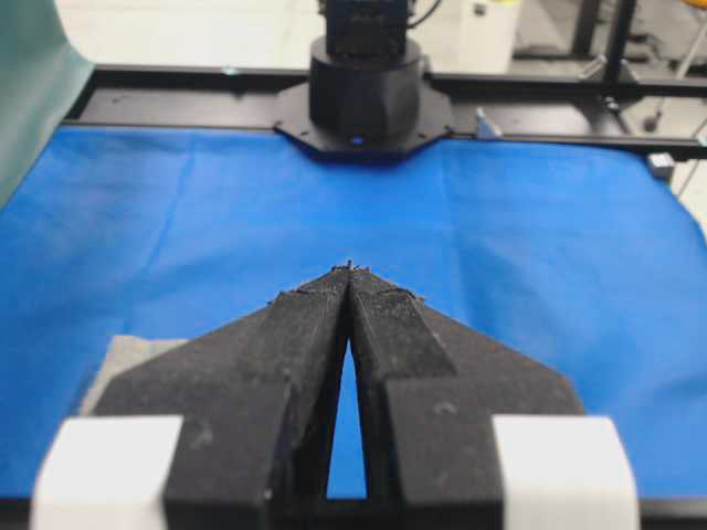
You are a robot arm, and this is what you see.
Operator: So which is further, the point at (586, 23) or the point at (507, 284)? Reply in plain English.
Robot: The point at (586, 23), it's more distant.
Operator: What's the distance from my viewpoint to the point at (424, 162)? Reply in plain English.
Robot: About 28.1 inches from the camera.
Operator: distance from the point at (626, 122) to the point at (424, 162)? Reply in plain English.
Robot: The distance is about 10.1 inches.
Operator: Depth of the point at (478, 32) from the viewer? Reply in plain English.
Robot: That's 103.8 inches.
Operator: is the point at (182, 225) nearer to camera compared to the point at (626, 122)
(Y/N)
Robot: Y
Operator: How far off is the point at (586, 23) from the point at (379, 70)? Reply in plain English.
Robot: Best guess: 100.2 inches.
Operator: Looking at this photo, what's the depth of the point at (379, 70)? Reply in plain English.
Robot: 26.8 inches.
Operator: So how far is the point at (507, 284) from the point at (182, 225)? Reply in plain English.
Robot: Somewhere around 19.9 inches.
